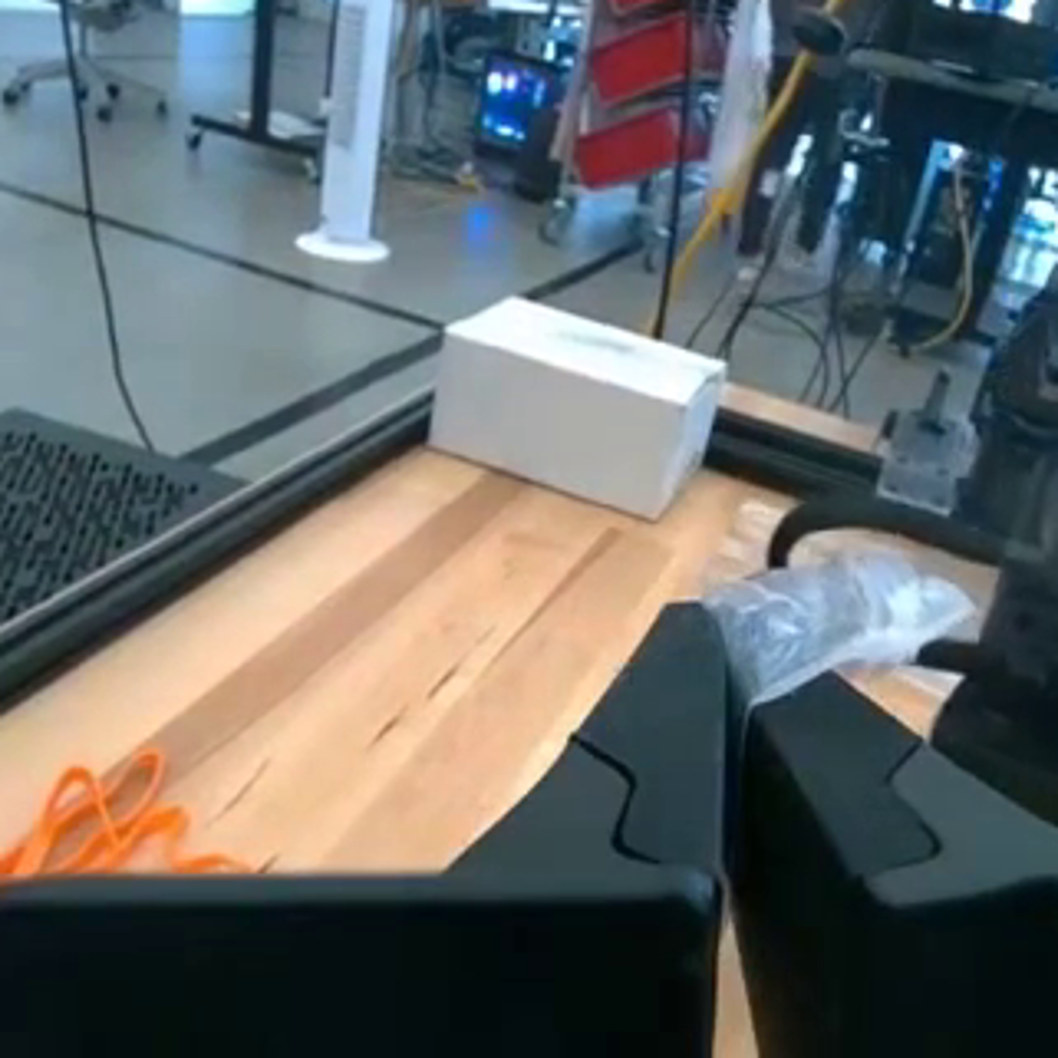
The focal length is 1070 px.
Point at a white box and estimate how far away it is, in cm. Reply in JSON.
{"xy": [575, 410], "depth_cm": 64.0}
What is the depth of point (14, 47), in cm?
488.0
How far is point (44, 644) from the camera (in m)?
0.421
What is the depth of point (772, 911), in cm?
7.7
